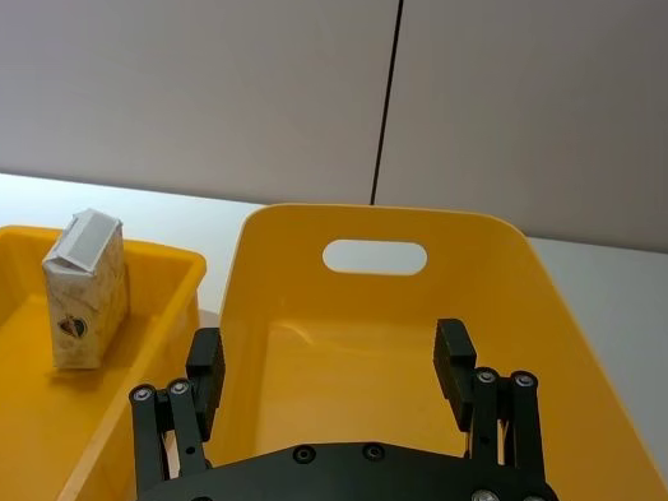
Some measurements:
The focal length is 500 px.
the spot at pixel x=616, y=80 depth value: 40.6 cm.
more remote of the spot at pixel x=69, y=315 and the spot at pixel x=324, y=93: The spot at pixel x=324, y=93.
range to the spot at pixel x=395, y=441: 33.4 cm.
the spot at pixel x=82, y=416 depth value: 32.0 cm.
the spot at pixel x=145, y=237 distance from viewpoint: 48.4 cm.
